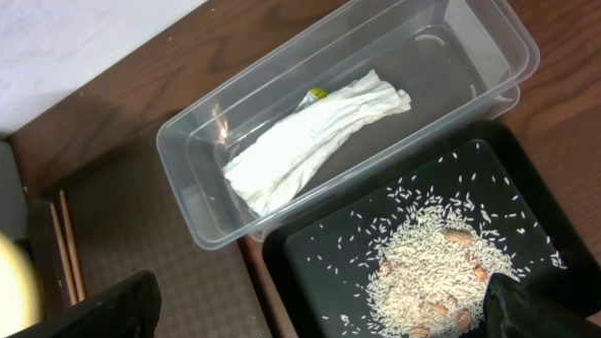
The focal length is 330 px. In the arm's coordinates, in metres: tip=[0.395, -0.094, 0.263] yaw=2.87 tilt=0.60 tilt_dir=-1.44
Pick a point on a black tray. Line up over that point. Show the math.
Black tray: at (317, 290)
Going straight down, the gripper lands at: (383, 244)
Gap right in the image ≈ -0.073 m
Gap up in the image ≈ -0.052 m
Image right, in the arm's axes = (cos(yaw), sin(yaw)) = (cos(2.87), sin(2.87)) = (-0.963, 0.268)
Image up, in the arm's axes = (-sin(yaw), cos(yaw)) = (-0.268, -0.963)
Move = gap right · image right + gap up · image up = -0.073 · (-0.963, 0.268) + (-0.052) · (-0.268, -0.963) = (0.084, 0.031) m
Goal = tip + move = (0.395, -0.094) + (0.084, 0.031) = (0.479, -0.063) m
Length of the move = √(0.084² + 0.031²) = 0.090 m
Lined up to begin with (within 0.02 m)? 0.090 ≥ 0.02, so no
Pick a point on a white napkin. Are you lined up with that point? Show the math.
White napkin: at (270, 172)
Going straight down, the gripper lands at: (383, 244)
Gap right in the image ≈ -0.113 m
Gap up in the image ≈ 0.075 m
Image right, in the arm's axes = (cos(yaw), sin(yaw)) = (cos(2.87), sin(2.87)) = (-0.963, 0.268)
Image up, in the arm's axes = (-sin(yaw), cos(yaw)) = (-0.268, -0.963)
Move = gap right · image right + gap up · image up = -0.113 · (-0.963, 0.268) + 0.075 · (-0.268, -0.963) = (0.089, -0.103) m
Goal = tip + move = (0.395, -0.094) + (0.089, -0.103) = (0.484, -0.197) m
Length of the move = √(0.089² + (-0.103)²) = 0.136 m
Lined up (within 0.02 m)? 0.136 ≥ 0.02, so no
